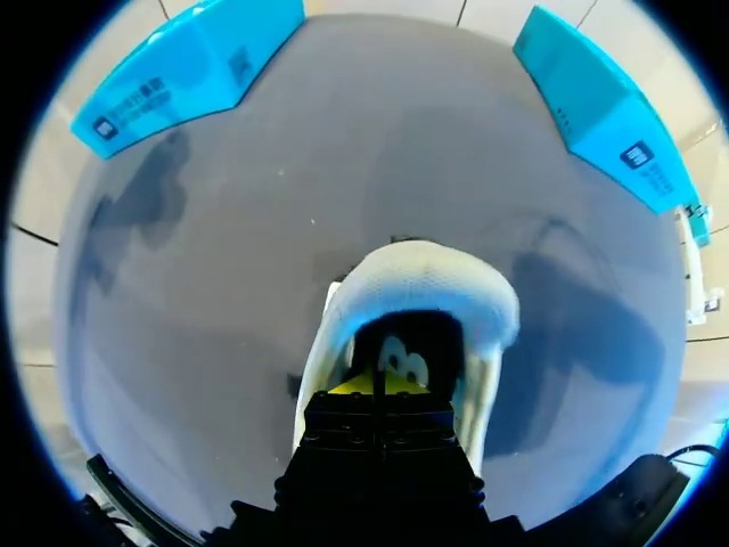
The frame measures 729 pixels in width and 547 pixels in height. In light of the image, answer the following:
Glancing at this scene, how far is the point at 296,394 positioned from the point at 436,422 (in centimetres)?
11.6

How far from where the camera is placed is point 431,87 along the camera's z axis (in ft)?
0.65

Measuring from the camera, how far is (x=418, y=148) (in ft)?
0.60

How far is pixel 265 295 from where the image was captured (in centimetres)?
15.8

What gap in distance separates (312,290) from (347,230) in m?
0.05

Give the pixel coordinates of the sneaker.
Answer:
[427,286]

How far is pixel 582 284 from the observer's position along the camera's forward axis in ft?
0.59

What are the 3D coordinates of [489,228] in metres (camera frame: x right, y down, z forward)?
(0.088, -0.042, 0.178)

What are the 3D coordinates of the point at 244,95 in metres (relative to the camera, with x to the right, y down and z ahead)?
(-0.162, -0.219, 0.185)

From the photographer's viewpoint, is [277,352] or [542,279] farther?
[542,279]

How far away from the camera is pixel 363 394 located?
0.08m

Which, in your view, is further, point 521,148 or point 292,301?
point 521,148

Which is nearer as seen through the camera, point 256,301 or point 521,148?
point 256,301

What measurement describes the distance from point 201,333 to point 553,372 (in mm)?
305

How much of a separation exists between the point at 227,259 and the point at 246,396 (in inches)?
4.20

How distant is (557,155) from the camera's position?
201 mm

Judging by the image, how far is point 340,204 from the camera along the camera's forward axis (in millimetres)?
171

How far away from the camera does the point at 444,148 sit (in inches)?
7.32
